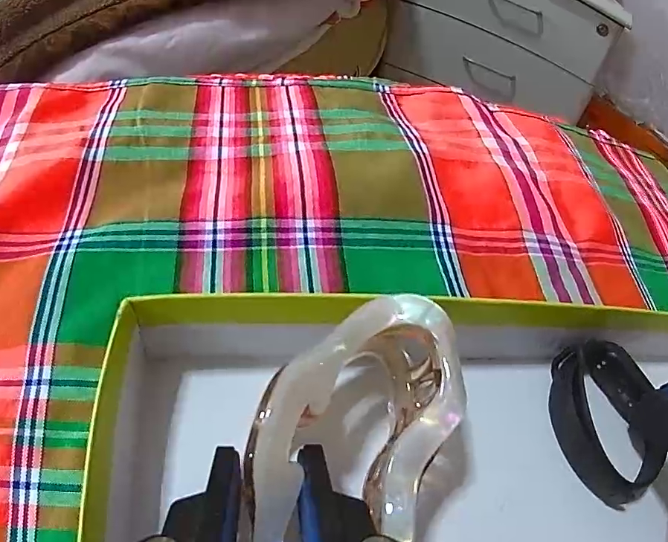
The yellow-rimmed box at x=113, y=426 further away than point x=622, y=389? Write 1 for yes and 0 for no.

0

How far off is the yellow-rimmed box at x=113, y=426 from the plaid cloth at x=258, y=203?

4.5 inches.

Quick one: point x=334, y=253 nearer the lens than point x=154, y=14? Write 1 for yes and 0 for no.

1

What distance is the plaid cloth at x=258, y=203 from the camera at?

7.6 inches.

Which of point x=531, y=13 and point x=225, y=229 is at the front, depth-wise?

Point x=225, y=229.

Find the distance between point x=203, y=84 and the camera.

9.8 inches.

